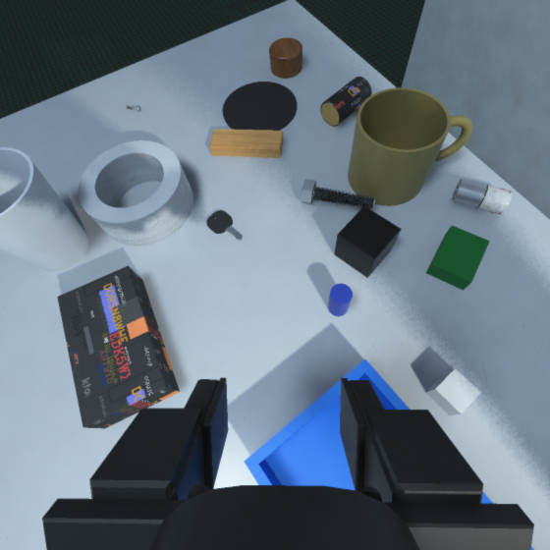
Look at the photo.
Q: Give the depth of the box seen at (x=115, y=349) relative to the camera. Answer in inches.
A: 11.9 inches
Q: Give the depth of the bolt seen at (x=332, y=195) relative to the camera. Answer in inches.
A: 14.8 inches
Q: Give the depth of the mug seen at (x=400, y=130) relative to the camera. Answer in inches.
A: 15.4 inches
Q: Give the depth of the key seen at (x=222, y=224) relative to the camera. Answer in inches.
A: 15.3 inches
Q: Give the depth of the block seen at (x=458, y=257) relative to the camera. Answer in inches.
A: 13.0 inches
